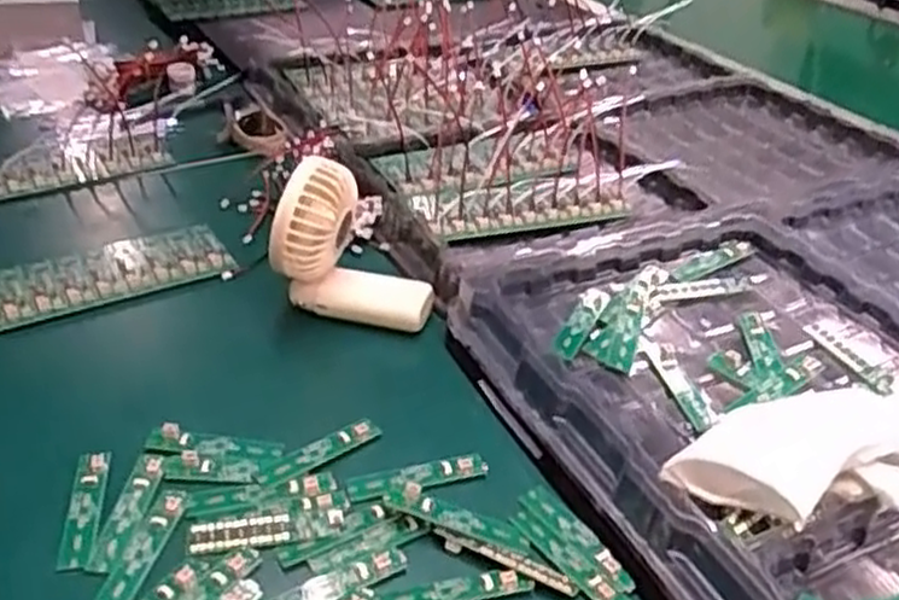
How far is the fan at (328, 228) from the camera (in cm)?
63.6
